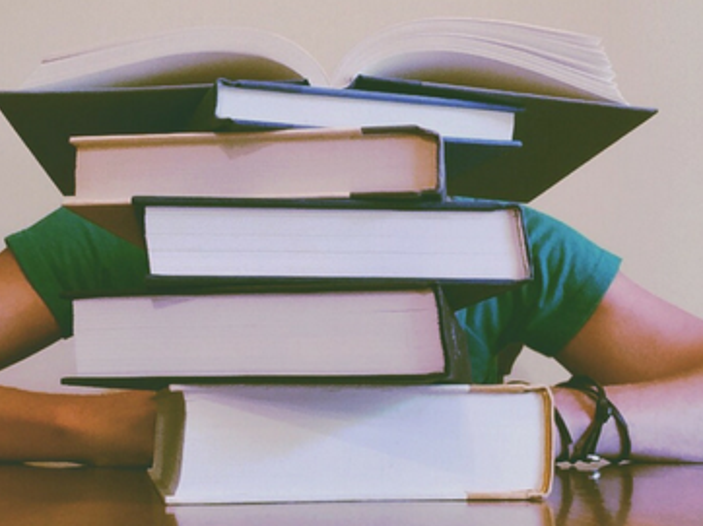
Determine the physical width of the stack of books.
A) 0.095 m
B) 0.193 m
B

